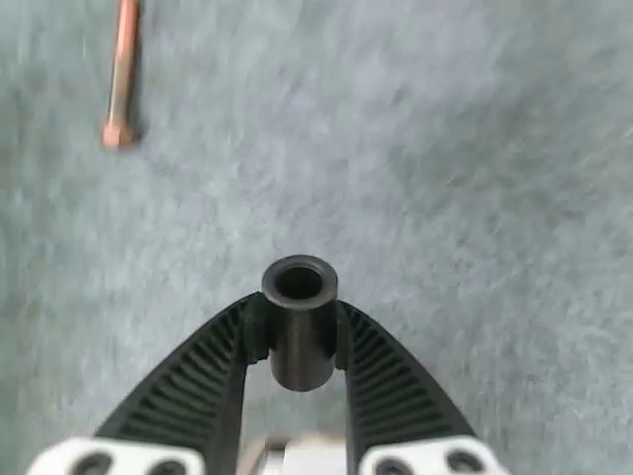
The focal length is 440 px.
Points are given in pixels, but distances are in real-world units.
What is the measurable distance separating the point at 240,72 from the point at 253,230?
0.083 m

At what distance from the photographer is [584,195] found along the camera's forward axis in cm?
23.7

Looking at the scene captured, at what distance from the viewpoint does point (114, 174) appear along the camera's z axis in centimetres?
24.0

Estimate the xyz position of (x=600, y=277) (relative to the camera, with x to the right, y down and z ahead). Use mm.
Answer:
(148, 21, 240)

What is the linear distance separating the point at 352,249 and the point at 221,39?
0.425 feet

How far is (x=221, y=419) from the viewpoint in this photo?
0.086 m

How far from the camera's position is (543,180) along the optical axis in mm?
236

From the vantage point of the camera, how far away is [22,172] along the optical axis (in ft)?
0.790

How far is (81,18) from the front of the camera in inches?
9.14

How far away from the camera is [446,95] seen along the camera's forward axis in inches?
9.15

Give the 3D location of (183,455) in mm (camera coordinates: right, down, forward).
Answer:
(-23, 36, 74)

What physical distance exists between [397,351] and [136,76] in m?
0.206

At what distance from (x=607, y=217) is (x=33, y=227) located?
1.014 ft

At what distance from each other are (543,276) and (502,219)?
3.8cm

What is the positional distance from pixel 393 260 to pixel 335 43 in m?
0.118

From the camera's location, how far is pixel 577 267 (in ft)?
0.788

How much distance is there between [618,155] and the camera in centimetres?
23.4

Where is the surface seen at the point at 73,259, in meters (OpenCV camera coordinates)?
(-0.138, 0.012, 0.244)
